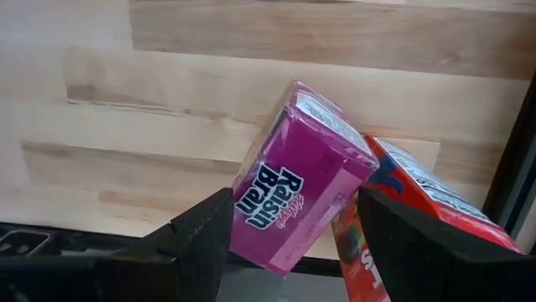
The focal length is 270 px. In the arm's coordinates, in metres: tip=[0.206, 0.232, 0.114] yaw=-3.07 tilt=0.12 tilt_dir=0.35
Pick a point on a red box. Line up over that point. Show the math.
Red box: pixel (403, 179)
Going straight down, the gripper lands at: (296, 192)
Error right in the image ≈ 0.058 m
Error up in the image ≈ -0.011 m, after correcting for the viewing angle (in raw pixels, the point is above the landing spot)
Image right, in the arm's axes = (cos(yaw), sin(yaw)) = (cos(-3.07), sin(-3.07)) = (-0.997, -0.072)
Image up, in the arm's axes = (-sin(yaw), cos(yaw)) = (0.072, -0.997)
Move = error right * image right + error up * image up = 0.058 * (-0.997, -0.072) + (-0.011) * (0.072, -0.997) = (-0.059, 0.007) m
Target = tip + move = (0.206, 0.232) + (-0.059, 0.007) = (0.147, 0.239) m
Distance to move = sqrt((-0.059)^2 + 0.007^2) = 0.059 m
Lined up to begin with (within 0.02 m)? 0.059 >= 0.02, so no
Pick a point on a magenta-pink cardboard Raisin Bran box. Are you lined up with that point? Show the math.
Magenta-pink cardboard Raisin Bran box: pixel (310, 160)
Going straight down, the gripper lands at: (296, 192)
Error right in the image ≈ 0.005 m
Error up in the image ≈ 0.014 m
Image right, in the arm's axes = (cos(yaw), sin(yaw)) = (cos(-3.07), sin(-3.07)) = (-0.997, -0.072)
Image up, in the arm's axes = (-sin(yaw), cos(yaw)) = (0.072, -0.997)
Move = error right * image right + error up * image up = 0.005 * (-0.997, -0.072) + 0.014 * (0.072, -0.997) = (-0.004, -0.014) m
Target = tip + move = (0.206, 0.232) + (-0.004, -0.014) = (0.202, 0.218) m
Distance to move = sqrt((-0.004)^2 + (-0.014)^2) = 0.015 m
Lined up (within 0.02 m)? 0.015 < 0.02, so yes
